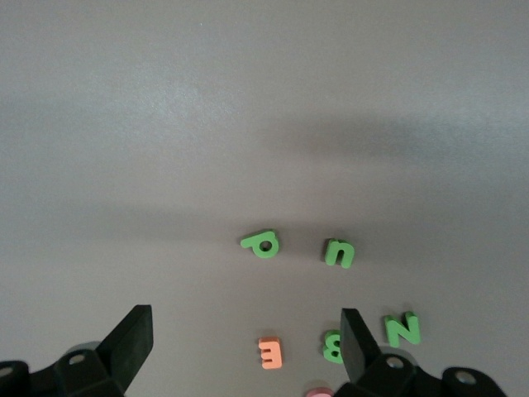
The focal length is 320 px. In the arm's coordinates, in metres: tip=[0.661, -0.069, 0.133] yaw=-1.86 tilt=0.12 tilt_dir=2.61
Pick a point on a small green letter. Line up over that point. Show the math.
Small green letter: pixel (263, 243)
Going straight down, the gripper lands at: (259, 240)
Gap right in the picture ≈ 0.002 m
Gap up in the picture ≈ -0.005 m
Picture right, in the arm's axes = (cos(yaw), sin(yaw)) = (cos(-1.86), sin(-1.86)) = (-0.285, -0.958)
Picture up, in the arm's axes = (-sin(yaw), cos(yaw)) = (0.958, -0.285)
Move = gap right × picture right + gap up × picture up = 0.002 × (-0.285, -0.958) + (-0.005) × (0.958, -0.285) = (-0.005, 0.000) m
Target = tip + move = (0.661, -0.069) + (-0.005, 0.000) = (0.656, -0.069) m
Length of the move = √((-0.005)² + 0.000²) = 0.005 m
Already lined up (within 0.02 m)? 0.005 < 0.02, so yes
